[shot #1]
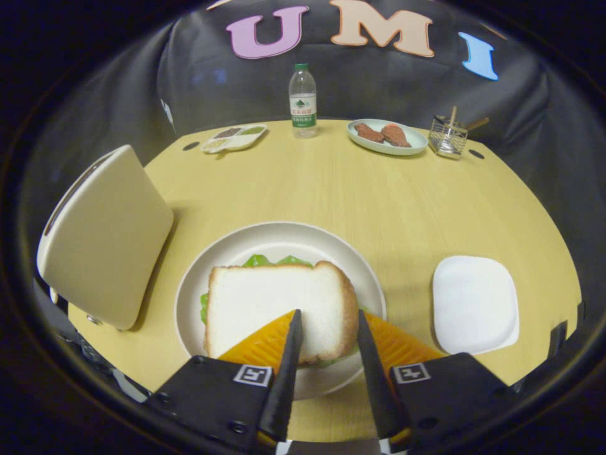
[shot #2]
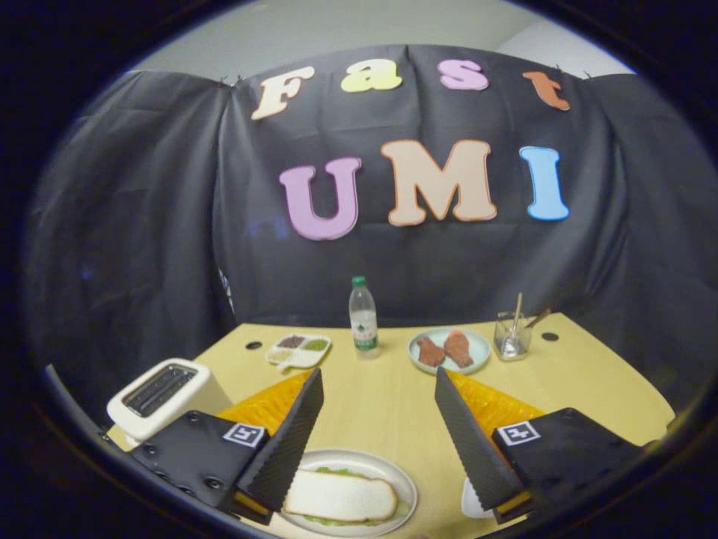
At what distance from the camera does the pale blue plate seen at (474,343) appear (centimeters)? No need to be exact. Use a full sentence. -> The photo places the pale blue plate seen at (474,343) at a depth of 57 cm.
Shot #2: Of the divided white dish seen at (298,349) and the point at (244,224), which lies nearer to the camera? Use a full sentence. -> Of the two, the divided white dish seen at (298,349) and the point at (244,224), the one nearest the camera is the divided white dish seen at (298,349).
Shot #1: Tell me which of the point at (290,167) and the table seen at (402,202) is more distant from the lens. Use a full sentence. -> Out of the point at (290,167) and the table seen at (402,202), the one further from the camera is the point at (290,167).
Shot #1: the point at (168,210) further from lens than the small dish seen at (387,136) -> no
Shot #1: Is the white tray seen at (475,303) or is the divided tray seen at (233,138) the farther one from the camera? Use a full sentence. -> From the camera's viewpoint, the farther of the white tray seen at (475,303) and the divided tray seen at (233,138) is the divided tray.
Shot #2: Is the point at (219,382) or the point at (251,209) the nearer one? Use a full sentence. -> Measured from the camera, the closer of the point at (219,382) and the point at (251,209) is the point at (219,382).
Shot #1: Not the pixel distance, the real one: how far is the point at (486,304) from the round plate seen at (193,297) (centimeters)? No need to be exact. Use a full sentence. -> The real-world distance between the point at (486,304) and the round plate seen at (193,297) is approximately 36 cm.
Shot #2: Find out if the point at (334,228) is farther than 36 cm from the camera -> yes
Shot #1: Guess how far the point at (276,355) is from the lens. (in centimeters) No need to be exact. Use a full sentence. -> The distance between the lens and the point at (276,355) is 9 cm.
